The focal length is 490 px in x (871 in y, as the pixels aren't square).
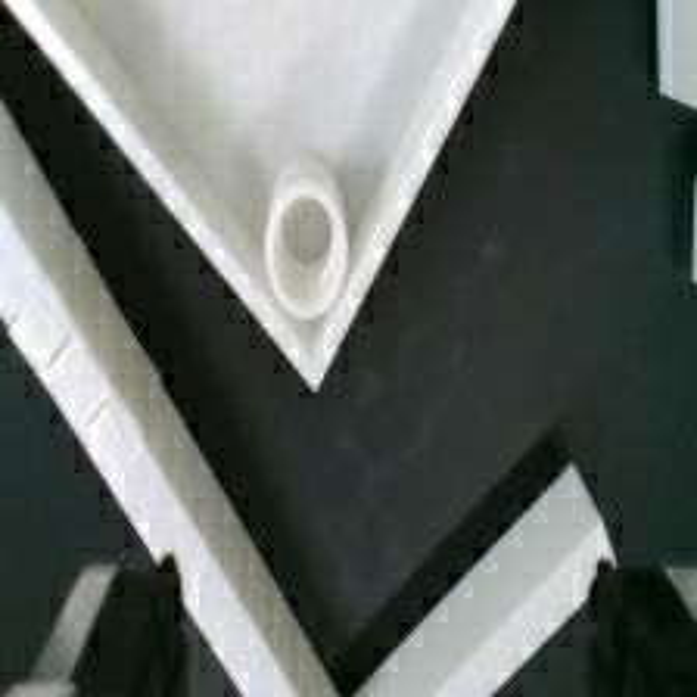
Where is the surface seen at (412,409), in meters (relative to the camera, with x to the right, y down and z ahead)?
(0.029, 0.019, 0.244)

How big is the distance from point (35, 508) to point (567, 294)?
0.863 feet

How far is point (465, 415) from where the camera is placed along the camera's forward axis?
248 millimetres

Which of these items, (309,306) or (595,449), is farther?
(595,449)

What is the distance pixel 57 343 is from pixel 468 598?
8.11 inches

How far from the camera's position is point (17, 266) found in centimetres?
18.6

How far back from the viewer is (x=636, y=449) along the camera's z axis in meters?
0.265

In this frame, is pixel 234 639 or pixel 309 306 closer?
pixel 309 306

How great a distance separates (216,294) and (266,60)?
62 mm

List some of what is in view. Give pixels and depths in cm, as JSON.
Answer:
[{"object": "panel", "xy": [219, 126], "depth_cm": 20.2}]

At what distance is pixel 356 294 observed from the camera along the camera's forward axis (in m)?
0.196

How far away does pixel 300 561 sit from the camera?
0.258 meters

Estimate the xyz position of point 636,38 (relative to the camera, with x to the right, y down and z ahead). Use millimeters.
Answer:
(123, -75, 215)

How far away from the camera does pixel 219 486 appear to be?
243mm

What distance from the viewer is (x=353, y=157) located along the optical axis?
209 mm

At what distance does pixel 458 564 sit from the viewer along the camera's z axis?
26.9 cm

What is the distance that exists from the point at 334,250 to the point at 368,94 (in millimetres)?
40
